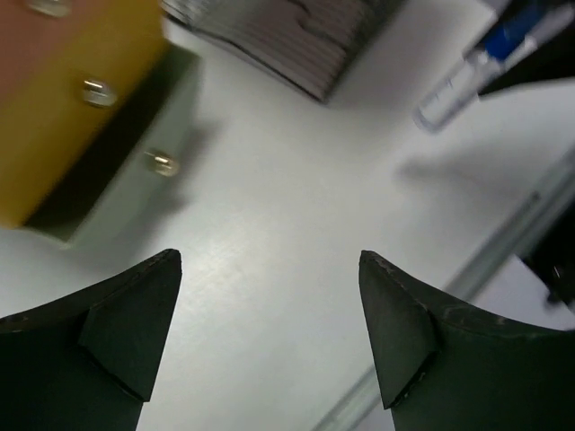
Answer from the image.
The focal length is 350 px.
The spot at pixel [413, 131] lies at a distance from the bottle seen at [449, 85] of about 0.14m.
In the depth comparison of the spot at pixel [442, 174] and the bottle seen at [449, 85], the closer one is the bottle seen at [449, 85].
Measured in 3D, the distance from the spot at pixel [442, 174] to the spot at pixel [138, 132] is 0.35m.
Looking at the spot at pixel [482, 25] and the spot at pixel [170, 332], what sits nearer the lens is the spot at pixel [170, 332].
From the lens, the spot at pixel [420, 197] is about 0.42m away.
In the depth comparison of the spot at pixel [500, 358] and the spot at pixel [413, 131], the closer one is the spot at pixel [500, 358].
